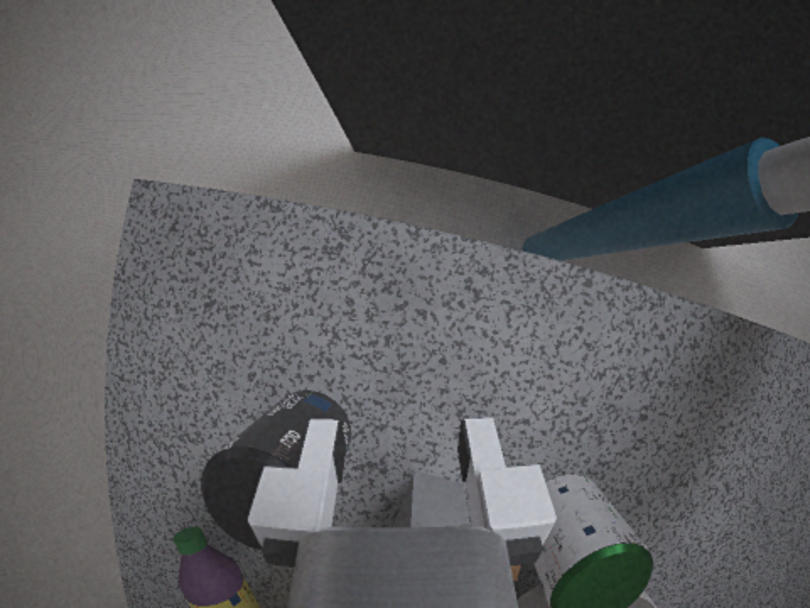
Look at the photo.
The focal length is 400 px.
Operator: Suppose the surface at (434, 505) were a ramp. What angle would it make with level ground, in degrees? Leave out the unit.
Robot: 90
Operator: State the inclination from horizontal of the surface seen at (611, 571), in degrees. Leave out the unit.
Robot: 0
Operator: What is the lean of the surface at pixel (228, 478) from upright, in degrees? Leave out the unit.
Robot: 90
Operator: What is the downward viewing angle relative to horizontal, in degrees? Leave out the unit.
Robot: 86
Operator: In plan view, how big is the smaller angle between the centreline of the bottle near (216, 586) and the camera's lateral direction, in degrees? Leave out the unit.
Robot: 77
